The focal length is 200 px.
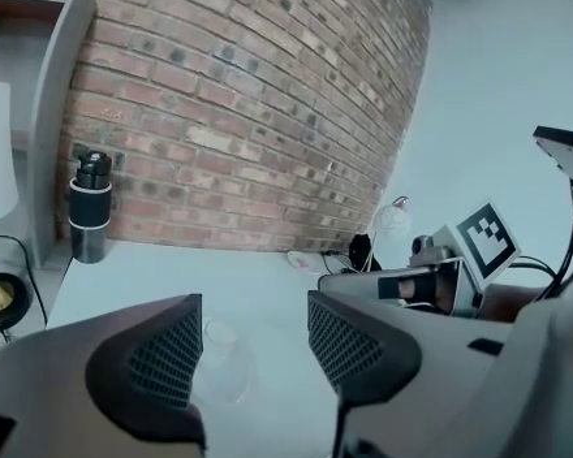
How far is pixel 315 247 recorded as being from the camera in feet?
3.176

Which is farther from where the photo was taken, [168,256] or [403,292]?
[168,256]

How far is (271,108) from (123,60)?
41.4cm

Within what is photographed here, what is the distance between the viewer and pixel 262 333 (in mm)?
429

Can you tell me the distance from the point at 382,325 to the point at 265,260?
671mm

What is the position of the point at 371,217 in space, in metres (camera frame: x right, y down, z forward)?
(0.518, -0.059, 1.171)

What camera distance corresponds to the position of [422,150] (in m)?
0.946

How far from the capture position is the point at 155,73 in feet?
0.989

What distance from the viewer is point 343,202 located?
3.026 ft

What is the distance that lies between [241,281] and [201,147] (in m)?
0.397

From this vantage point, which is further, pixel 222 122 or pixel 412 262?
pixel 222 122

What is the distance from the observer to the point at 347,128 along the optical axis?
72.0 centimetres

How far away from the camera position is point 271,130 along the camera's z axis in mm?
547

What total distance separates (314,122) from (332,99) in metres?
0.122

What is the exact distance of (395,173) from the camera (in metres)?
1.067

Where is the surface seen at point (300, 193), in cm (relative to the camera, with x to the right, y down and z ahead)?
(5.3, -13.5, 73.8)

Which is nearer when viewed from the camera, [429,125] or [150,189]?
[150,189]
